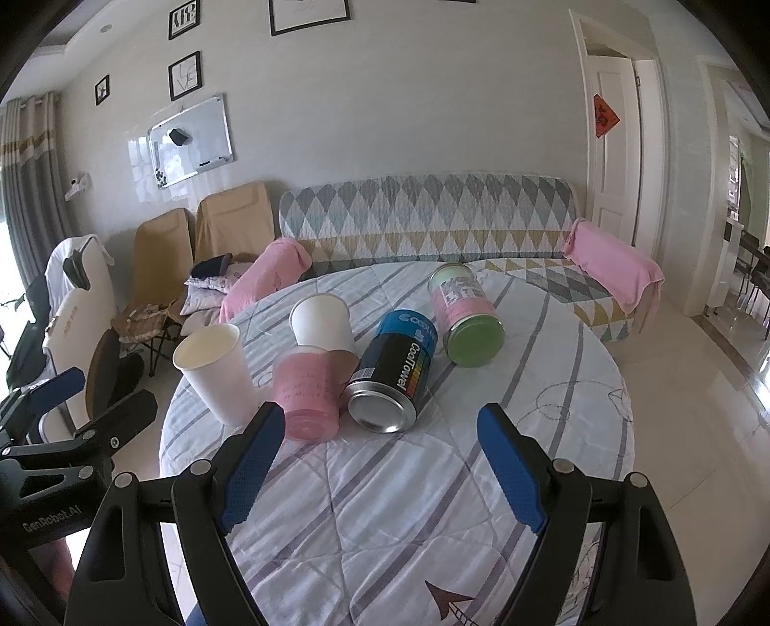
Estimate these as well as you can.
To be horizontally centred in the photo, the white paper cup at [216, 373] would need to move right.
Since the blue-black can at [395, 371] won't move, the white paper cup at [216, 373] must go to the right in the image to meet it.
Which way the white paper cup at [216, 373] moves to reach the pink-green can at [464, 313], left or right in the image: right.
Measured against the pink cup at [305, 393], the pink-green can at [464, 313] falls to the right in the image.
